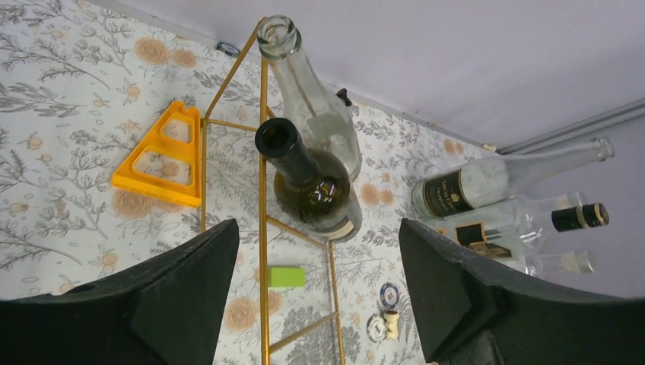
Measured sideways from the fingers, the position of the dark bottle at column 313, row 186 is 0.7 centimetres left.
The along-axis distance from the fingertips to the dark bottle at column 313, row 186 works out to 9.9 centimetres.
